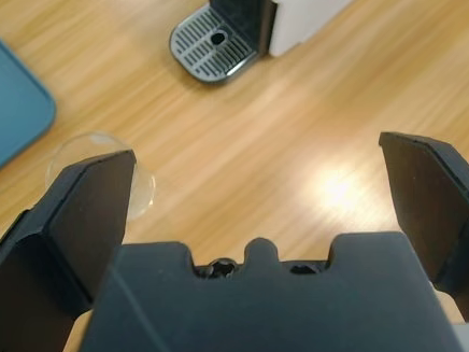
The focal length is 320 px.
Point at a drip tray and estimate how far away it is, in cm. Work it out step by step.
Position in the image: (212, 51)
Opposite edges: (183, 22), (234, 73)
Span in pixels = sqrt((234 - 183)**2 + (73 - 22)**2) = 72 px
Physical span ~ 8.1 cm
Depth = focal length * physical span / span in pixels = 320 * 8.1 / 72 = 36.0 cm
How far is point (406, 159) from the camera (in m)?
0.107
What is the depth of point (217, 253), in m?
0.333
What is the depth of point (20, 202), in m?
0.326
